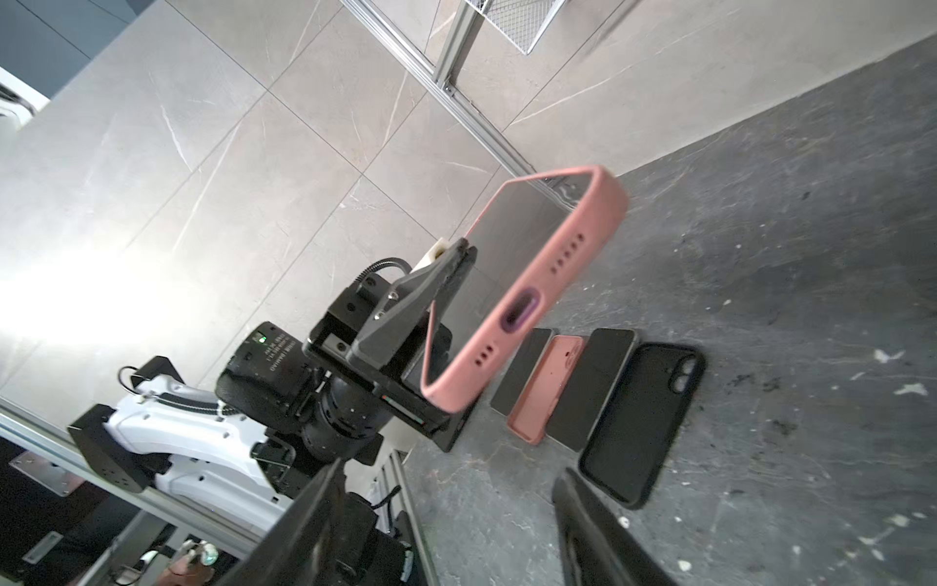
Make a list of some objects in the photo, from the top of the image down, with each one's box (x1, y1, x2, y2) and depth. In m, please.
pink phone case: [421, 166, 628, 413]; 0.073 m
black smartphone: [546, 328, 637, 452]; 0.398 m
pink phone case: [507, 335, 584, 445]; 0.452 m
black phone case: [578, 343, 705, 509]; 0.309 m

